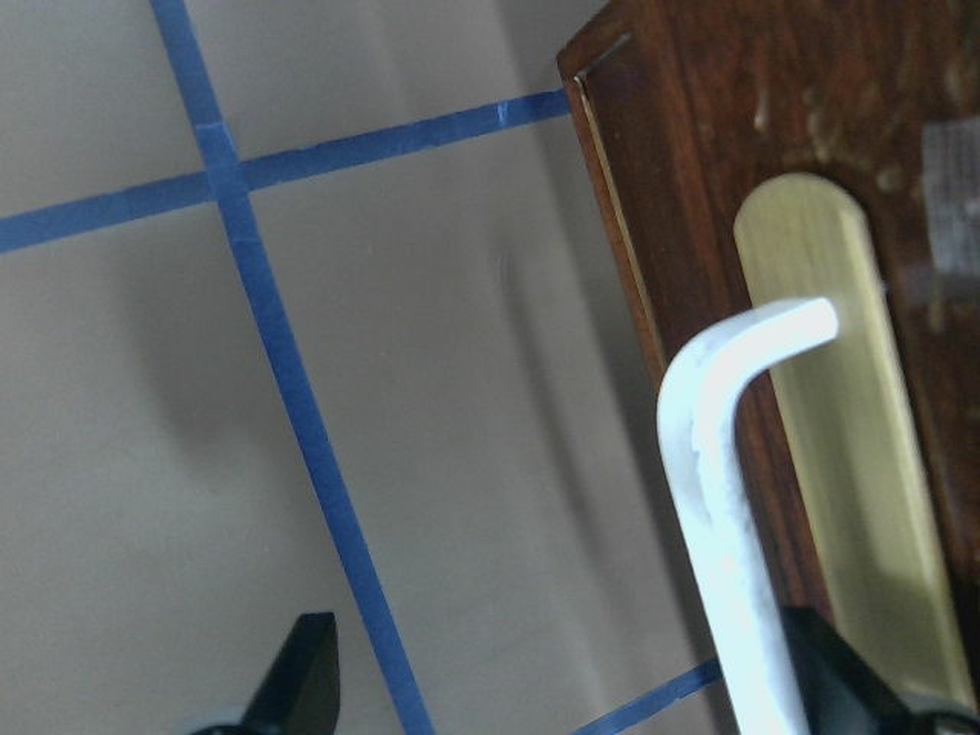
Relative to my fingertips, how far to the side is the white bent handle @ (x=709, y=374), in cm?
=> 2.8 centimetres to the right.
